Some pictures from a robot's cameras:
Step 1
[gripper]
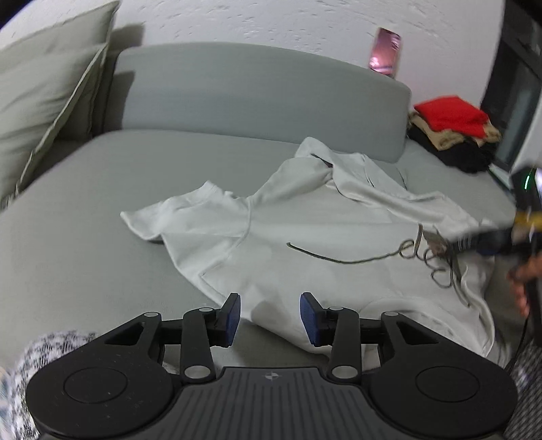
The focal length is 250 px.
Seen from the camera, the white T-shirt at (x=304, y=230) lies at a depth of 31.1 cm.
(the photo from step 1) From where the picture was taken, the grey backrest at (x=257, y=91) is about 56.4 cm away.
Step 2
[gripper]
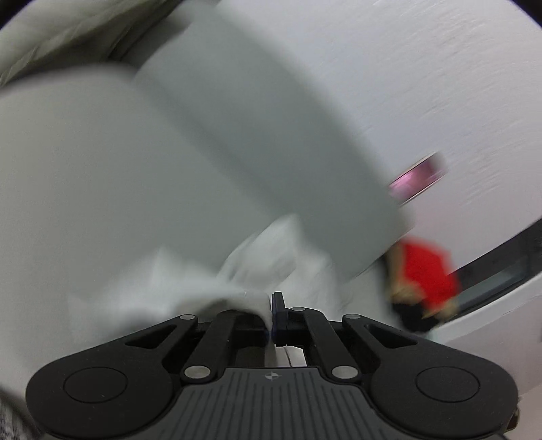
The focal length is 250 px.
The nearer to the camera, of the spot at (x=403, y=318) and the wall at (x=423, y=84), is the wall at (x=423, y=84).
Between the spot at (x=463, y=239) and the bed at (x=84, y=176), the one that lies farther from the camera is the spot at (x=463, y=239).
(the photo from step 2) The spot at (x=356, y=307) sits 61.3 cm from the camera.
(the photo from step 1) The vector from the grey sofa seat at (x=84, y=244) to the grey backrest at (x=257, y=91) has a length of 52.6 cm.
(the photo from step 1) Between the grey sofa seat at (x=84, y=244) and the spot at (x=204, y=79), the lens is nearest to the grey sofa seat at (x=84, y=244).
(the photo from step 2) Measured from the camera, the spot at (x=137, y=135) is 40.4 cm away.
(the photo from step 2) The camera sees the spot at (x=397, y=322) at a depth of 64.1 cm.
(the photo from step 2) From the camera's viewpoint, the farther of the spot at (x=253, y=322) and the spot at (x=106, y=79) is the spot at (x=106, y=79).
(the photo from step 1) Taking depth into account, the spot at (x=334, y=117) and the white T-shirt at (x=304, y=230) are 43.7 cm apart.
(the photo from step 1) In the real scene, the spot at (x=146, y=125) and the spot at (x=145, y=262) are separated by 52.6 cm, point to point.
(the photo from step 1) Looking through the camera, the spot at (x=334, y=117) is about 59.6 cm away.
